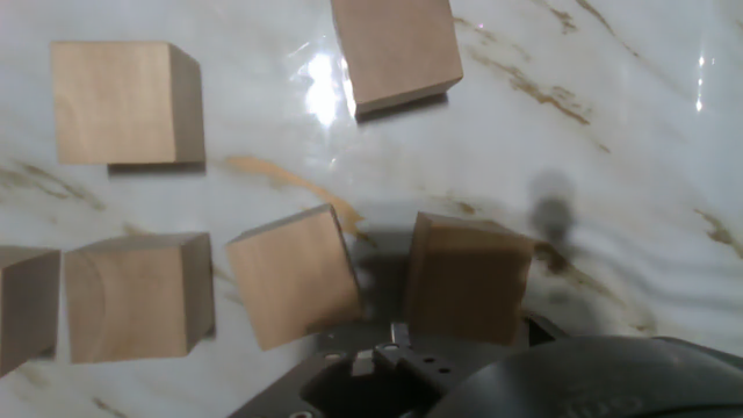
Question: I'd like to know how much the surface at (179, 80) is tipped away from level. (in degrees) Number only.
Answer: 89

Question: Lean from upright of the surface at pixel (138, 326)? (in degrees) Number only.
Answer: 89

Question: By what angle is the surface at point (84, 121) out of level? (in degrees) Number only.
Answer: 1

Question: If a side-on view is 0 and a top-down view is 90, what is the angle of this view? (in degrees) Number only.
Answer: 85

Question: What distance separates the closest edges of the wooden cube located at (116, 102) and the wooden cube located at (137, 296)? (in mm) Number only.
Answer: 41

